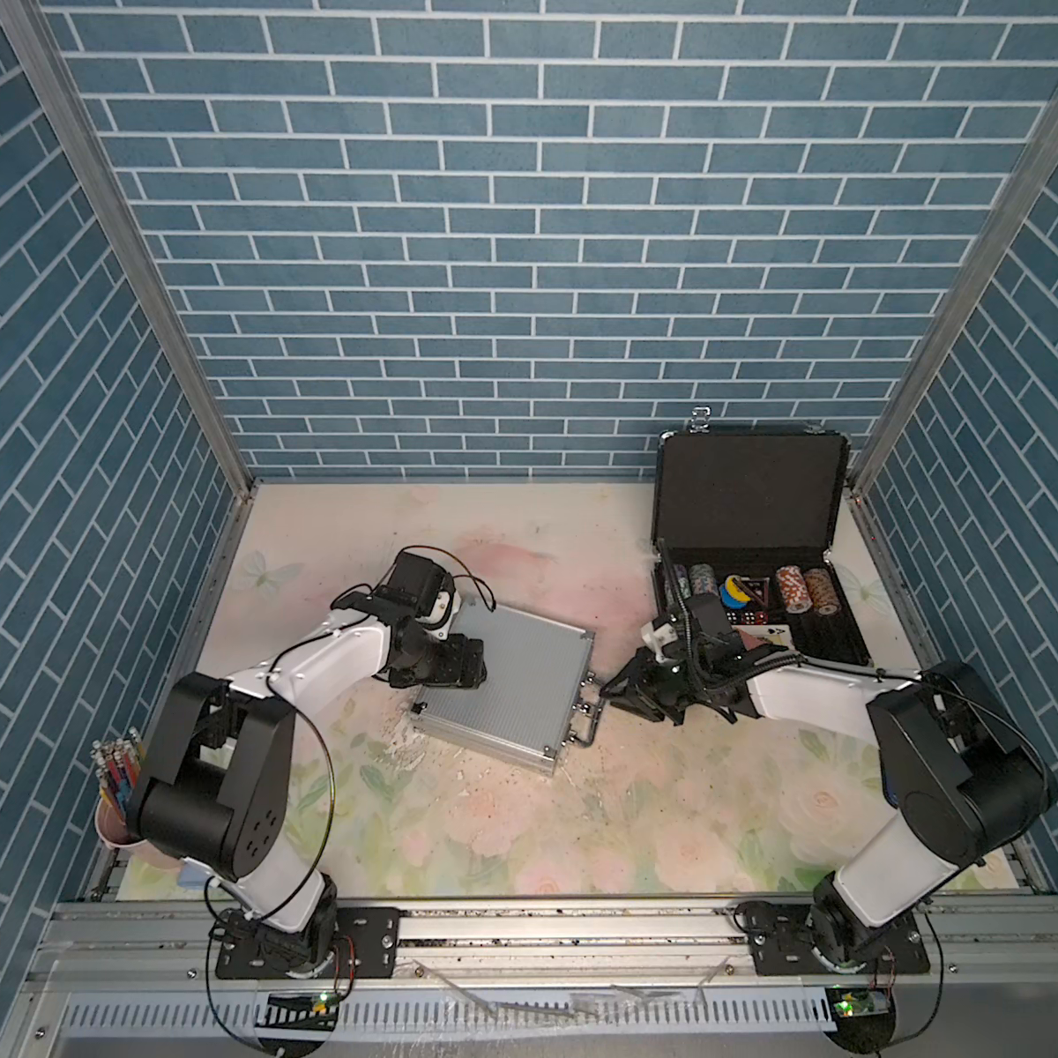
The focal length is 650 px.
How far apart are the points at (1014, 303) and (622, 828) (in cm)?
88.6
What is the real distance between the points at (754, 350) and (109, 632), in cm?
104.4
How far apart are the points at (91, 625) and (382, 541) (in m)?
0.440
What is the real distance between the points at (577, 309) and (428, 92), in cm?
34.6
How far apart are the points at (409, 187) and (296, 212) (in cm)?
16.2
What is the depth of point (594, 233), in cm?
90.7
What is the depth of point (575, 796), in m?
0.868
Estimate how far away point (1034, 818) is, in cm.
47.9
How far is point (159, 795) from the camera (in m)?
0.464
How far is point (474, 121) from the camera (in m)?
0.798
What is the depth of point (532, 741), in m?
0.844
